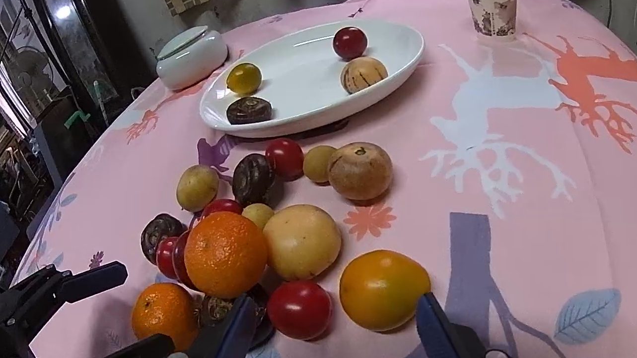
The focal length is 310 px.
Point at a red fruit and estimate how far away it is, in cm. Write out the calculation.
Location: (298, 308)
Edge pixels: (299, 280), (299, 339)
Apparent size = 339 - 280 = 59 px
Physical size ≈ 2.9 cm
Depth = focal length · physical size / apparent size = 310 · 2.9 / 59 = 15.2 cm
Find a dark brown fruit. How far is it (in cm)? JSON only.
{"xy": [248, 108], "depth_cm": 26.4}
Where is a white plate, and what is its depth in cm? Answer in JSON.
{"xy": [301, 66], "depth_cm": 35.1}
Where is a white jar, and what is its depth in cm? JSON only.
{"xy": [196, 52], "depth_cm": 42.0}
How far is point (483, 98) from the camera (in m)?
0.227
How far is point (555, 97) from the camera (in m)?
0.199
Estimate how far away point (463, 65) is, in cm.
26.7
